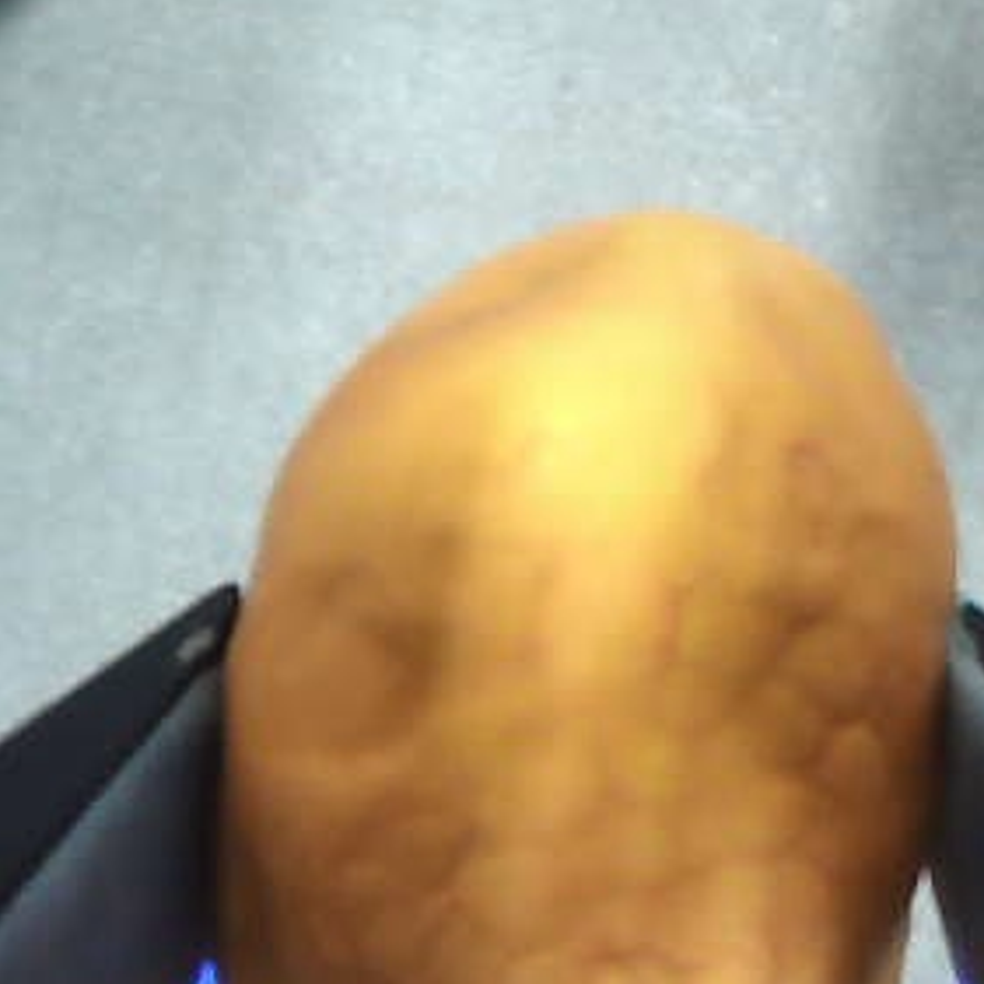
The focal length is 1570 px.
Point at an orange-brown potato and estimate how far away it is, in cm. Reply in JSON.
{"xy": [590, 649], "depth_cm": 9.2}
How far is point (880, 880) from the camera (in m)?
0.103
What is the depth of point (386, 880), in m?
0.093
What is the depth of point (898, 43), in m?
0.309
